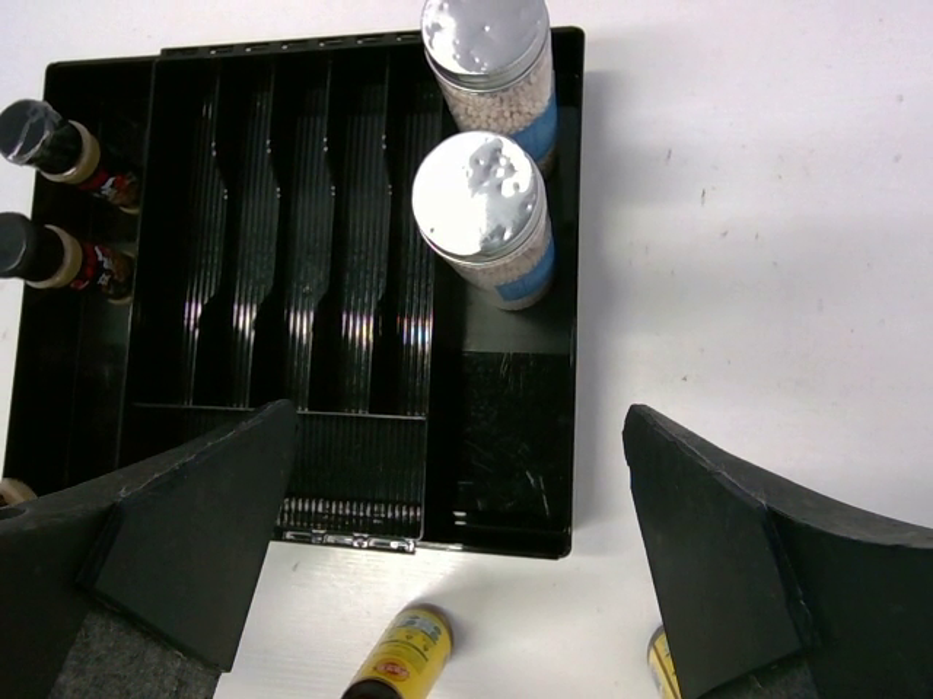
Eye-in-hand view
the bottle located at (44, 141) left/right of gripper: left
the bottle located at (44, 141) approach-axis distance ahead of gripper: 22.6cm
